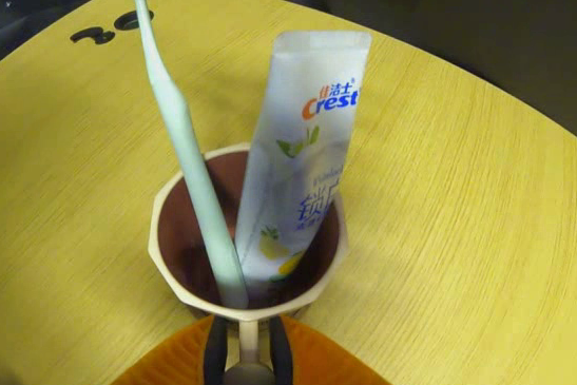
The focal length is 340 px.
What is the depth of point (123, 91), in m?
0.34
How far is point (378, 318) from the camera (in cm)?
19.0
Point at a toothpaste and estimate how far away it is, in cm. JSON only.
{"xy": [301, 138], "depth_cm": 9.2}
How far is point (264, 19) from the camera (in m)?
0.39
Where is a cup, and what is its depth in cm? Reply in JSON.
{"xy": [179, 257], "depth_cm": 13.7}
